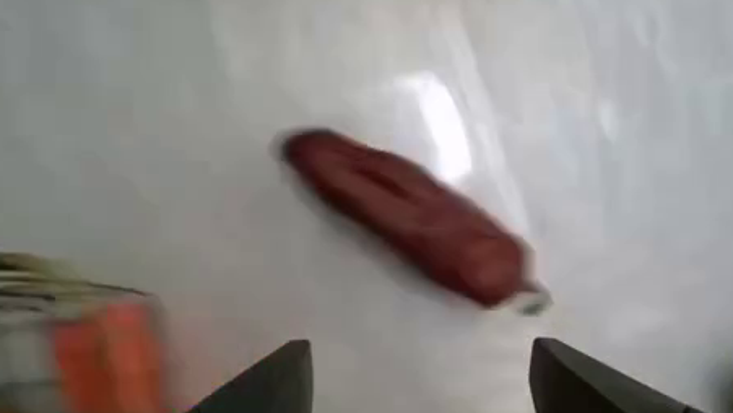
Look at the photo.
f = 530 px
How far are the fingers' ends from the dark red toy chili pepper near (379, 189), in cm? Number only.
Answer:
13.8
